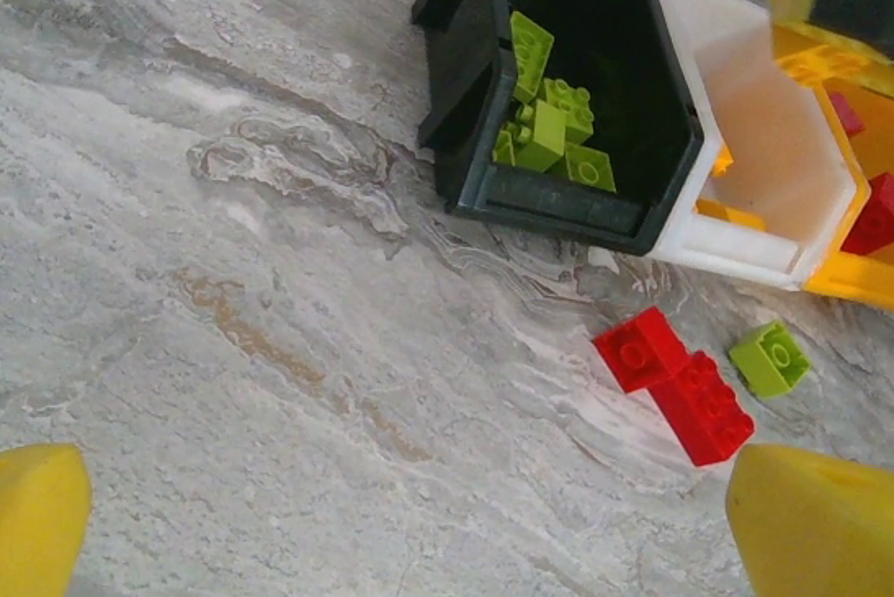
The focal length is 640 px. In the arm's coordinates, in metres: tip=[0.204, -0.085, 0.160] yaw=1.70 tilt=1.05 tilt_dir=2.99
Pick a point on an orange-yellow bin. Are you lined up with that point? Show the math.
Orange-yellow bin: at (850, 282)
Going straight down, the gripper lands at: (208, 558)
Gap right in the picture ≈ 0.361 m
Gap up in the picture ≈ 0.163 m
Picture right, in the arm's axes = (cos(yaw), sin(yaw)) = (cos(1.70), sin(1.70)) = (-0.129, 0.992)
Picture up, in the arm's axes = (-sin(yaw), cos(yaw)) = (-0.992, -0.129)
Move = gap right × picture right + gap up × picture up = 0.361 × (-0.129, 0.992) + 0.163 × (-0.992, -0.129) = (-0.208, 0.337) m
New position = tip + move = (0.204, -0.085) + (-0.208, 0.337) = (-0.004, 0.252) m
Length of the move = √((-0.208)² + 0.337²) = 0.396 m
Lined up (within 0.02 m)? 0.396 ≥ 0.02, so no
